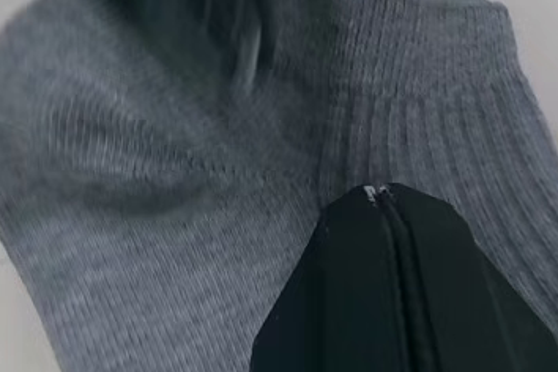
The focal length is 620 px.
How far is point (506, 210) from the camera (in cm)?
10.4
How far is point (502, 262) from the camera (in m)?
0.100
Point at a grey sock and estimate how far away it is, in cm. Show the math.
Position in the image: (152, 207)
Edges: (45, 323), (540, 114)
Size in pixels = sqrt((540 - 45)^2 + (323 - 114)^2) = 537 px
True size ≈ 9.4 cm
Distance from the camera = focal length * true size / size in pixels = 620 * 9.4 / 537 = 10.9 cm
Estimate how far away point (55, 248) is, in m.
0.105
